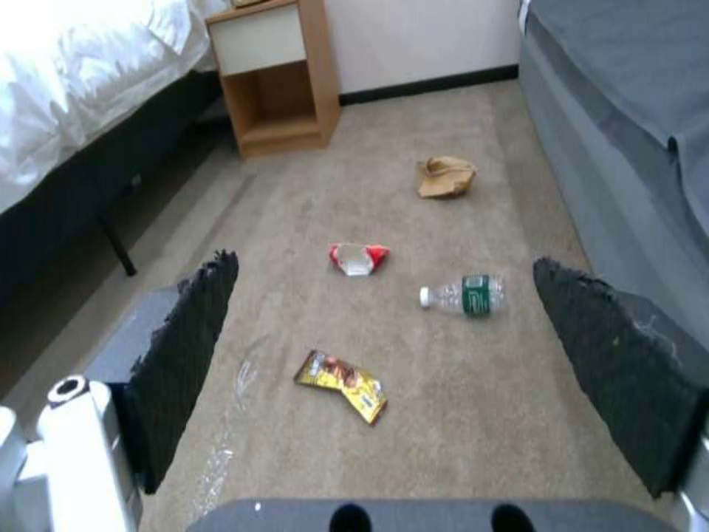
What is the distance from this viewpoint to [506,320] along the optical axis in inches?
29.70

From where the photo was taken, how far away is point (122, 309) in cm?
104.0

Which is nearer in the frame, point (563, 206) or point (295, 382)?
point (295, 382)

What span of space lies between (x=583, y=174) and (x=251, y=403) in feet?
2.614

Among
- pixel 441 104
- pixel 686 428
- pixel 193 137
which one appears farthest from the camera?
pixel 193 137

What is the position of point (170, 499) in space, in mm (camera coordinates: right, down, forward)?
(-329, 311, 635)

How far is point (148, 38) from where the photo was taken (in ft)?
3.798

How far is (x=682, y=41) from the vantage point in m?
0.643

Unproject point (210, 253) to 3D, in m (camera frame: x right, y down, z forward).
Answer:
(-0.465, -0.035, 1.150)

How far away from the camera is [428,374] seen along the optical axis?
2.317 ft

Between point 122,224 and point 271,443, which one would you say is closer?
point 271,443

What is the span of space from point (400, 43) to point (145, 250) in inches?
50.09

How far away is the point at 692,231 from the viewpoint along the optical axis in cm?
40.9

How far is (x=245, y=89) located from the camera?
1638 millimetres

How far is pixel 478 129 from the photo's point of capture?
4.487 ft

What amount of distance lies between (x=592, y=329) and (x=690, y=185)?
46.2 centimetres

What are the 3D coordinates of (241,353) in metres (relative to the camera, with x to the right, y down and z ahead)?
(-0.266, 0.151, 0.838)

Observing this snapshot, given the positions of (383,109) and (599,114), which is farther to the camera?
(383,109)

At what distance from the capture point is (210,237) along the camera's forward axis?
3.998ft

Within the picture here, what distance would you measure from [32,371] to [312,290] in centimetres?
75.9

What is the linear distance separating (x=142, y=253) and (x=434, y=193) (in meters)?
1.004

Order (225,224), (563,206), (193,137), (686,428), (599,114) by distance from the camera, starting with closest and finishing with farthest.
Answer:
(686,428) → (599,114) → (563,206) → (225,224) → (193,137)

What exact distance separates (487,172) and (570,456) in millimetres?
752
